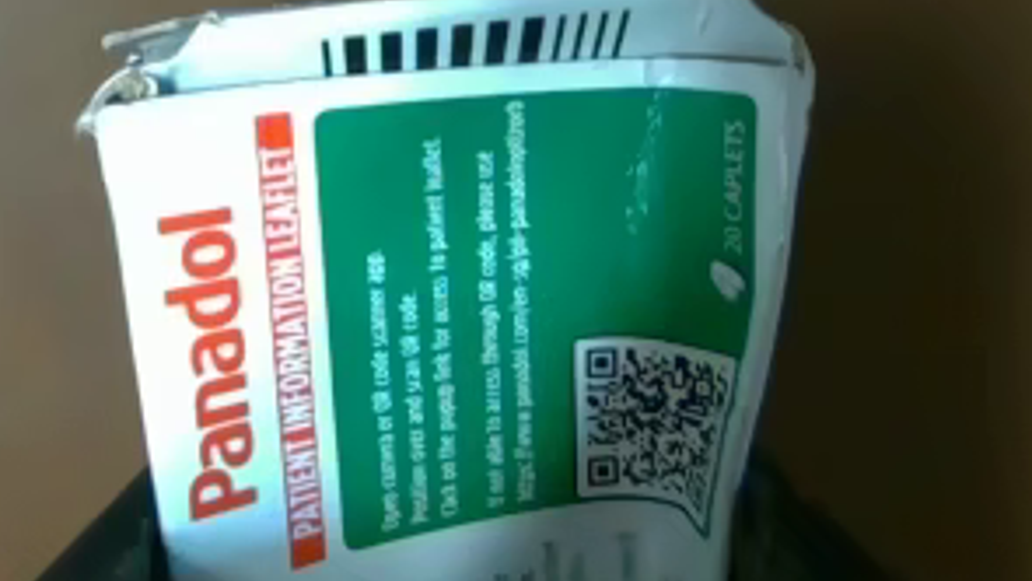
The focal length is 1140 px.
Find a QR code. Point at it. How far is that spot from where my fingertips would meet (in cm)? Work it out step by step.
Where the fingertips would meet: at (428, 552), depth ≈ 9.5 cm
QR code: at (655, 390), depth ≈ 8.1 cm
Forward = object depth − fingertip depth = 8.1 − 9.5 = -1.4 cm
Right of the fingertips ≈ 1.6 cm
Down from the fingertips ≈ -1.7 cm
Distance = √(forward² + right² + down²) = √((-1.4)² + 1.6² + (-1.7)²) = 2.7 cm
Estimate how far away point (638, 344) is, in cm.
8.0
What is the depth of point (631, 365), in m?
0.08
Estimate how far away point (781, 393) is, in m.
0.13
